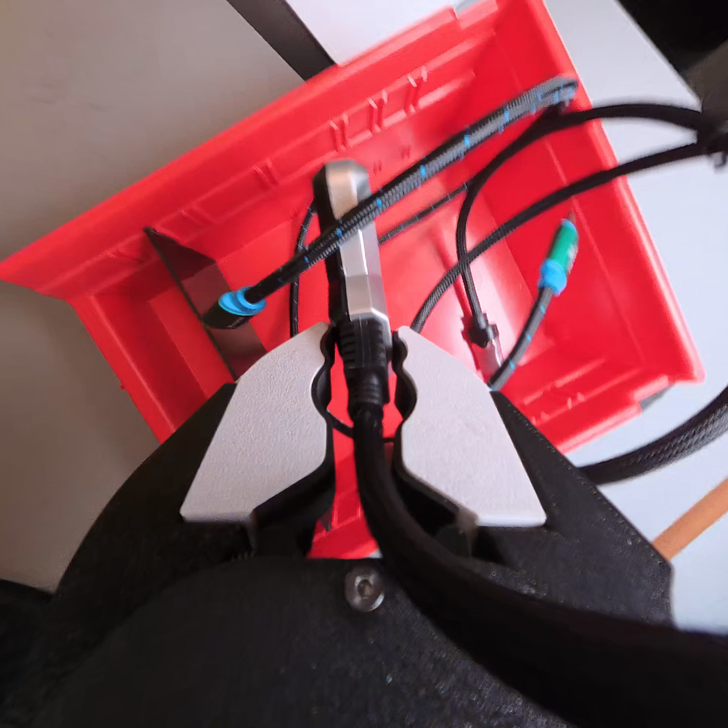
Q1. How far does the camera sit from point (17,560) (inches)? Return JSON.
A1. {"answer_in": 11.7}

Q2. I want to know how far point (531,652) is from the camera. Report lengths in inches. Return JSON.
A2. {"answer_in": 1.8}

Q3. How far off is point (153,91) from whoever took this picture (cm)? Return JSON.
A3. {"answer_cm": 23.9}

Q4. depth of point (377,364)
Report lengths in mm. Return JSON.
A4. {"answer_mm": 97}

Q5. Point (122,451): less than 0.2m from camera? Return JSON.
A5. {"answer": false}

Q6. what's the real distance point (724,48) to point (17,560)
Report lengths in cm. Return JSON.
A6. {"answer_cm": 170.2}

